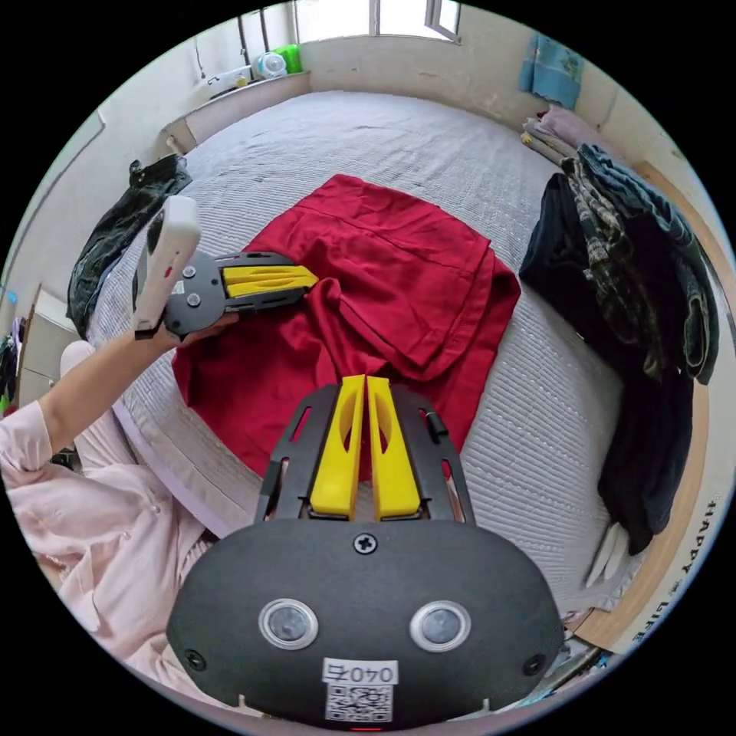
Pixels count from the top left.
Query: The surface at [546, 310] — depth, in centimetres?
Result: The camera sees the surface at [546, 310] at a depth of 27.1 centimetres.
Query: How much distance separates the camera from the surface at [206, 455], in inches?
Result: The surface at [206, 455] is at a depth of 8.6 inches.
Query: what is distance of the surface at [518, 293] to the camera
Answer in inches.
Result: The surface at [518, 293] sits 9.6 inches from the camera.
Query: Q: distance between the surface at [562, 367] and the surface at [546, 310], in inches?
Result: The direct distance between the surface at [562, 367] and the surface at [546, 310] works out to 3.8 inches.
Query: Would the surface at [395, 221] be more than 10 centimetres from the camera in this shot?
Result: Yes
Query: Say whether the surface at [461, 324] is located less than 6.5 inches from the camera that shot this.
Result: No
